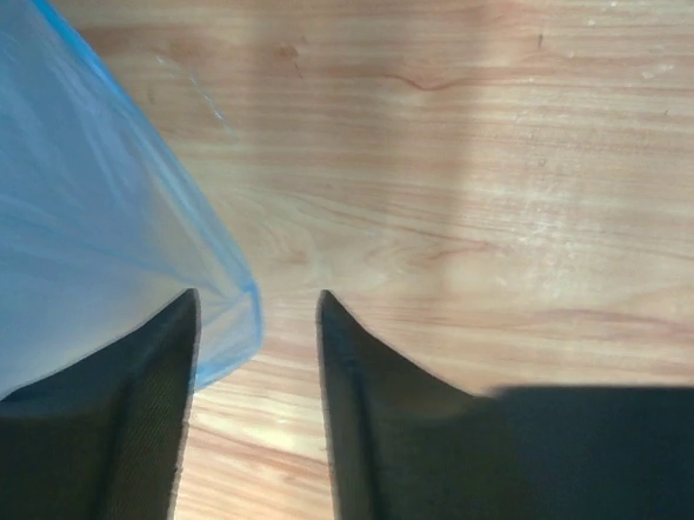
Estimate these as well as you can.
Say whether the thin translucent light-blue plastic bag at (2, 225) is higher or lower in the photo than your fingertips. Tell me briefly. The thin translucent light-blue plastic bag at (2, 225) is higher in the photo.
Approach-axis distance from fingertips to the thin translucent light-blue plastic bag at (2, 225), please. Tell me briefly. 87 mm.
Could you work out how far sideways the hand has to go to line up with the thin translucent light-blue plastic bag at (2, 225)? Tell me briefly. 134 mm left or so.
